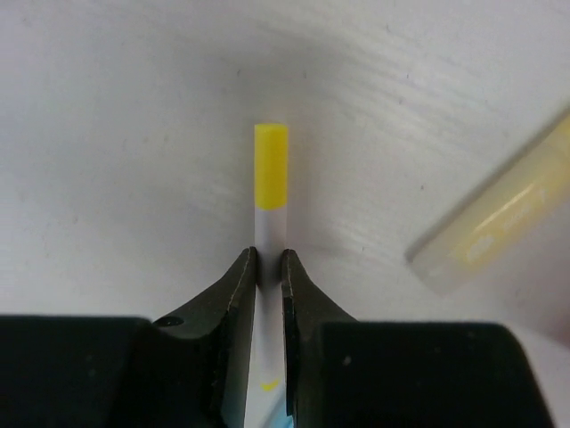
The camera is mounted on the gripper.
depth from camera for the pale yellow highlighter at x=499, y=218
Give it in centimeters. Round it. 14
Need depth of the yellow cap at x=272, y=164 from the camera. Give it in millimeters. 129
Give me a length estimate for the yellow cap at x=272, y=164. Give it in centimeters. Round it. 3
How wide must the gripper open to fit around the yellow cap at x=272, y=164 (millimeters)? 13
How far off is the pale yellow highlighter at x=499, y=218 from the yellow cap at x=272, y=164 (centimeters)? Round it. 10
